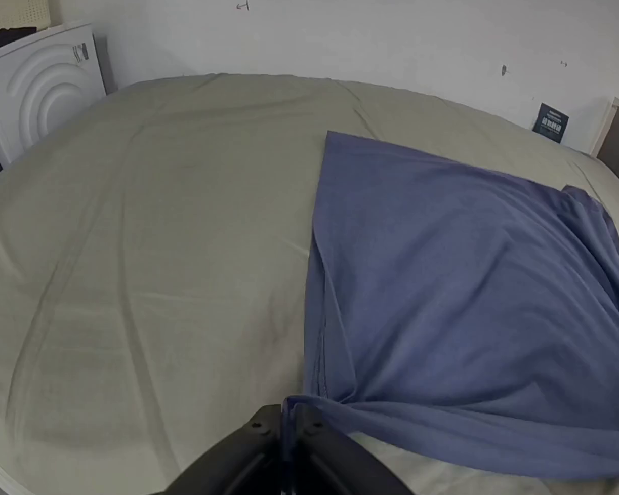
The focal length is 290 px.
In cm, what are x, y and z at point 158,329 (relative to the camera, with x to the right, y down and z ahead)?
(-12.2, 6.4, 20.3)

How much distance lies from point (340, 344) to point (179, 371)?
0.122 m

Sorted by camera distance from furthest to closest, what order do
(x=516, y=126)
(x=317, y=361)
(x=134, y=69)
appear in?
(x=134, y=69) → (x=516, y=126) → (x=317, y=361)

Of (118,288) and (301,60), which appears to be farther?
(301,60)

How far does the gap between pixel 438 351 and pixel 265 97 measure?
638 mm

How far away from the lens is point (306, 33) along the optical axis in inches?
33.97

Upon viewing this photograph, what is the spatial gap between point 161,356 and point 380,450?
0.172 metres

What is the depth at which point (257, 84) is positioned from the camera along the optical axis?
29.07 inches

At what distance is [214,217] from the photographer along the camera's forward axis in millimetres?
303

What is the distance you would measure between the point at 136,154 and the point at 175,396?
1.327 feet

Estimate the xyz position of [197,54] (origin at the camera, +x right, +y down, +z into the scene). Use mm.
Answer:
(-423, -781, 932)

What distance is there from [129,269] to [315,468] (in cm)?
25.5

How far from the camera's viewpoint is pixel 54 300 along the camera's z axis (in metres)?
0.208

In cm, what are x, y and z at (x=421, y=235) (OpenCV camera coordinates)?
(12.0, -1.5, 29.6)

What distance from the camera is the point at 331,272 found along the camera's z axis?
0.835 ft

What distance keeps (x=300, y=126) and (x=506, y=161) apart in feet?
1.430

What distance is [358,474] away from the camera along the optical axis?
5.7cm

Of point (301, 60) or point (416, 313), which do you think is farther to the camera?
point (301, 60)

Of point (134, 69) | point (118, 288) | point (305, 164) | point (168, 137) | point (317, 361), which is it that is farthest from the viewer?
point (134, 69)

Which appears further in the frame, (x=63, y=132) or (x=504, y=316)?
(x=63, y=132)

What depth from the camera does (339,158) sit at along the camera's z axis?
0.406 metres

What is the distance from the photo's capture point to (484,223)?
0.323 m

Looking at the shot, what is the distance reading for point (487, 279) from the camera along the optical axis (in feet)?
0.854
